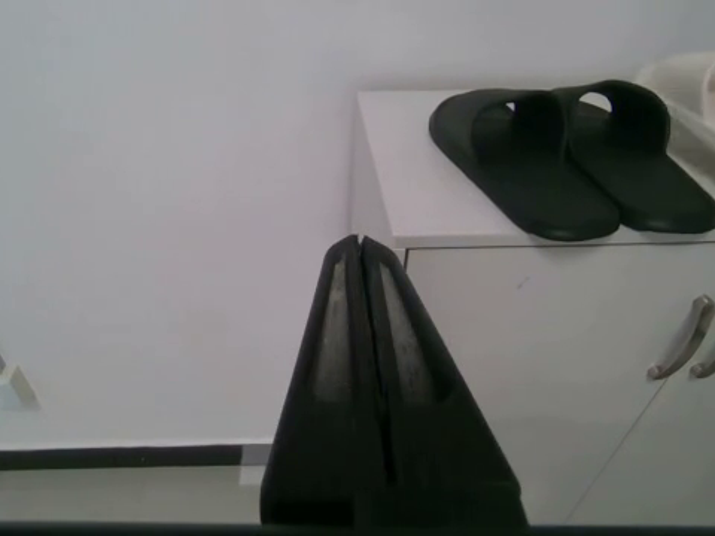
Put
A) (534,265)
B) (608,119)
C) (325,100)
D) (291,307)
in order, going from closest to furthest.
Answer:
(534,265) < (608,119) < (325,100) < (291,307)

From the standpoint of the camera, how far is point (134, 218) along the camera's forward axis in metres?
0.55

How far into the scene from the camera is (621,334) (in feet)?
1.18

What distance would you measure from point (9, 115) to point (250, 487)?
676 mm

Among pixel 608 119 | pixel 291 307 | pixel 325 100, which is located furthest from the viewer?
pixel 291 307

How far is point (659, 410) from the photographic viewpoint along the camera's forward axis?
0.43 meters

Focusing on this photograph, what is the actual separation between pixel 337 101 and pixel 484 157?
219mm

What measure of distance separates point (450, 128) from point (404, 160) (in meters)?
0.04

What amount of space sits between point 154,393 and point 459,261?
61.6cm

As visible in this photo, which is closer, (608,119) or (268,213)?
(608,119)

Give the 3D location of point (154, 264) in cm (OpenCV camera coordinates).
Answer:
(-25.3, -0.5, 58.6)

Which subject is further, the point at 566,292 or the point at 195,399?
the point at 195,399

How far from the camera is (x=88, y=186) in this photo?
515mm

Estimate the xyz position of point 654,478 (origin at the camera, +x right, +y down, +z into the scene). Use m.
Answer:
(0.305, 0.218, 0.519)

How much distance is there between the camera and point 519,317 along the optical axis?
33.3 centimetres

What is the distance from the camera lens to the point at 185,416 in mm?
777

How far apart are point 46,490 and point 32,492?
0.03 meters

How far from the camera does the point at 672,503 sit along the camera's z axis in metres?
0.57

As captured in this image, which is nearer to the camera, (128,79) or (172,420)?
(128,79)

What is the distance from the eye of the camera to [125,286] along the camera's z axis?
0.60 metres

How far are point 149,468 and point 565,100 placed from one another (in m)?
0.85

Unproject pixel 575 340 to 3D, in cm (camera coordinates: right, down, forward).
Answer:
(15.4, 5.1, 35.7)

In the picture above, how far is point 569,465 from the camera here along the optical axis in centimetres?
48.8
